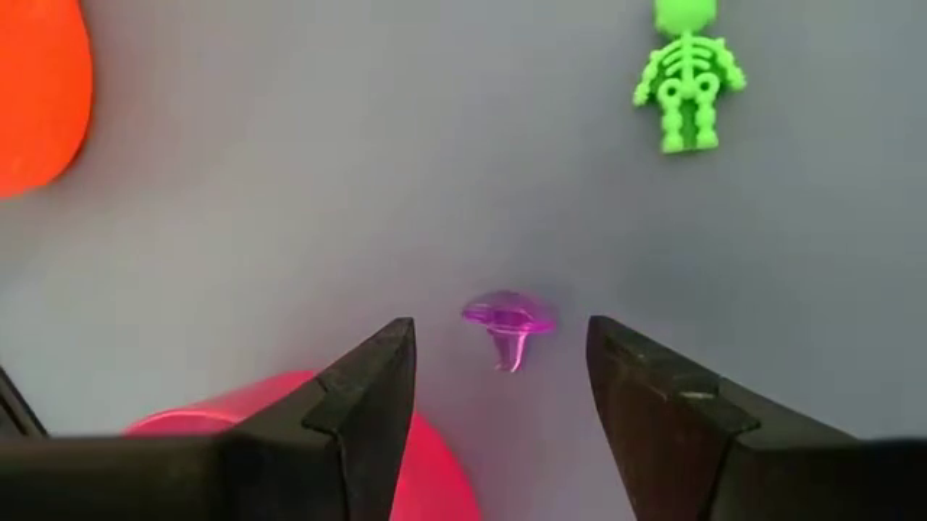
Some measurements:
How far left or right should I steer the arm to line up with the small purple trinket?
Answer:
Right 0.4 centimeters.
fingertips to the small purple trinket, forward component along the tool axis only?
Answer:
Roughly 1.8 centimeters.
